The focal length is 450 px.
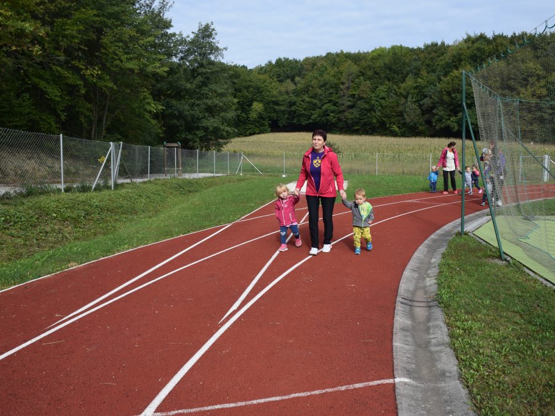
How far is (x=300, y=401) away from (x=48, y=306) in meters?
4.09

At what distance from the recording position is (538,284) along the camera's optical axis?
617 centimetres

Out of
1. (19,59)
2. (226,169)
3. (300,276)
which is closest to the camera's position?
(300,276)

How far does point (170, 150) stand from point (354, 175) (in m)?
13.6

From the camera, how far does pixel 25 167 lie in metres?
12.9

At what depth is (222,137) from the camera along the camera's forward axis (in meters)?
46.8

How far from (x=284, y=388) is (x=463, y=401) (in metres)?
1.45

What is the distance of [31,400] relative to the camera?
3797mm

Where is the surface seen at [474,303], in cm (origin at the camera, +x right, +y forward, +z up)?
(245, 551, -119)

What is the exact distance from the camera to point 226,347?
4.72m

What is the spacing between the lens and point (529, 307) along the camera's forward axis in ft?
17.3

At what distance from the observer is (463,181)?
960cm

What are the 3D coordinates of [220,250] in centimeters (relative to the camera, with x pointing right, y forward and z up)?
(-117, 921, -87)

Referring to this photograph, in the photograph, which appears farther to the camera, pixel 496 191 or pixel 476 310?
pixel 496 191

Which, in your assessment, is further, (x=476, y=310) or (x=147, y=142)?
(x=147, y=142)

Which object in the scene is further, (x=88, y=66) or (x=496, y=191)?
(x=88, y=66)

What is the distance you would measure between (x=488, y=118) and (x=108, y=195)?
12.2 m

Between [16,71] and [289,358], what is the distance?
2405 cm

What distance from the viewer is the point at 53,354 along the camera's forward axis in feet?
15.3

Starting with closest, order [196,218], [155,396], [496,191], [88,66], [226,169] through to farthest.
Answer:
[155,396]
[496,191]
[196,218]
[88,66]
[226,169]

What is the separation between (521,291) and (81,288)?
6287mm

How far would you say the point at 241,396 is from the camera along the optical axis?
375cm

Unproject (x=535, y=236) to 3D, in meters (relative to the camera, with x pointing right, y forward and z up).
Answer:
(5.30, 9.13, -0.59)
